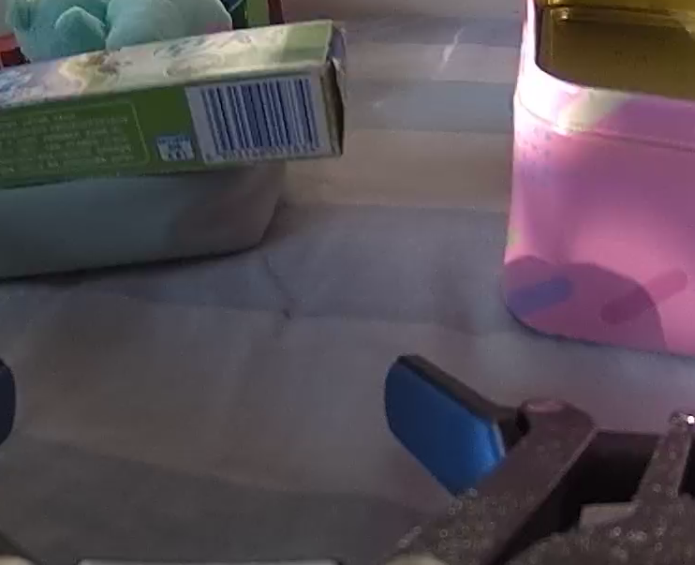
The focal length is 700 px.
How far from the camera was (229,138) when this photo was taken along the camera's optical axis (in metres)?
0.199

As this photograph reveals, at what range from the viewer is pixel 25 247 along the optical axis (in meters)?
0.218

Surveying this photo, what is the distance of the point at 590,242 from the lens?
6.83 inches

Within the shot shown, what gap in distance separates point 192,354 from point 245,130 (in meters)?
0.067

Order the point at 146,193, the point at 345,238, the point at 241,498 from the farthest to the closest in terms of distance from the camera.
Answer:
1. the point at 345,238
2. the point at 146,193
3. the point at 241,498

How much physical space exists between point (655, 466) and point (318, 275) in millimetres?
149

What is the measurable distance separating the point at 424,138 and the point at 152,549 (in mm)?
205

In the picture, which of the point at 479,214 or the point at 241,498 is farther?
the point at 479,214

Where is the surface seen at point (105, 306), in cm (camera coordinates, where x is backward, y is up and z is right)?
(-21.4, -0.9, -7.7)

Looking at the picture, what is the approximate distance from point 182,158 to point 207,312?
0.047 m

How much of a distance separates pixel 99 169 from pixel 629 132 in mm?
155

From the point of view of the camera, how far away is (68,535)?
147 millimetres

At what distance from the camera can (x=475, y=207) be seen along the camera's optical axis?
24.5 centimetres

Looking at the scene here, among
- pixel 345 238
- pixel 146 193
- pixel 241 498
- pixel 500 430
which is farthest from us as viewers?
pixel 345 238

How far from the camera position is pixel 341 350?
0.194 metres

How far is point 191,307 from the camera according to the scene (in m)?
0.211

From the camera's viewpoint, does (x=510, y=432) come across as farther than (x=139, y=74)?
No

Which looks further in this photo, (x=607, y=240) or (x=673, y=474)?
(x=607, y=240)

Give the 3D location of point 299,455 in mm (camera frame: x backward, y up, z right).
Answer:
(-165, -42, -11)

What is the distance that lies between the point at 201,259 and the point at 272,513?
0.344ft

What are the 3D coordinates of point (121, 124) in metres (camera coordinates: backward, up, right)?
(-0.197, 0.047, -0.067)

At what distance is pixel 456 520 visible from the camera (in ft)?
0.236

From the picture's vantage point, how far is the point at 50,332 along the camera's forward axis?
0.670 ft
